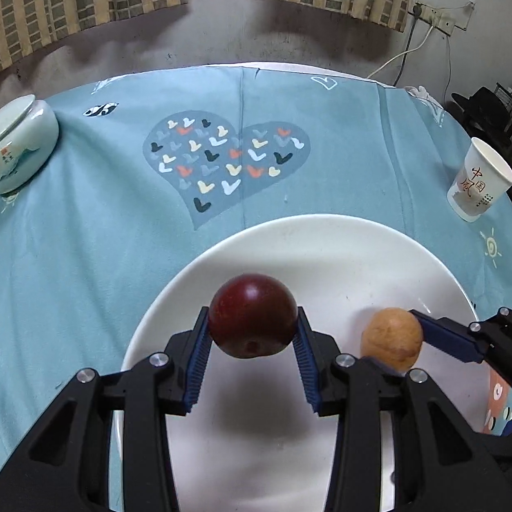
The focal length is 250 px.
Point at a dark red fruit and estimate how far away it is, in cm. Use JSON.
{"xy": [251, 316], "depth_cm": 9.5}
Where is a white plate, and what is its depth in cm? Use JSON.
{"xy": [251, 453], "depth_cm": 11.4}
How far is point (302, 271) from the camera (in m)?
0.164
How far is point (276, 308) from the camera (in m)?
0.098
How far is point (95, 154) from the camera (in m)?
0.218
